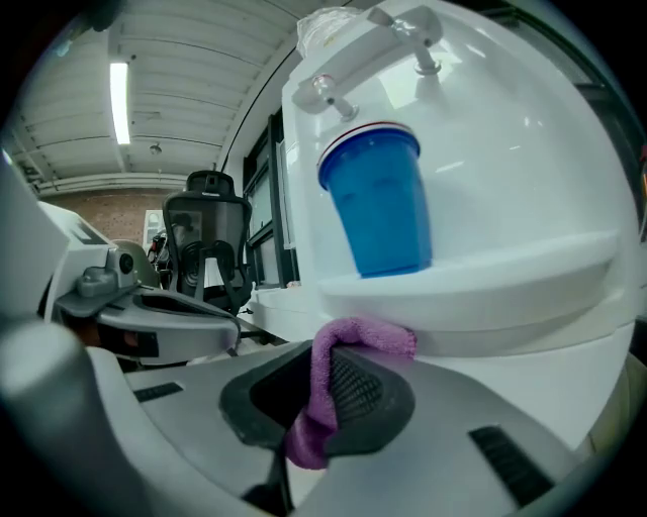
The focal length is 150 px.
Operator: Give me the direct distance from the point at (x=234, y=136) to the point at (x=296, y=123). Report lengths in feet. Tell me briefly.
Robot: Around 9 feet.
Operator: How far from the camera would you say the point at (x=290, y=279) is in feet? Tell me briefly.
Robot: Looks like 4 feet.
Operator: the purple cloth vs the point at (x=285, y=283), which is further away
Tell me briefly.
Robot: The point at (x=285, y=283) is deeper.
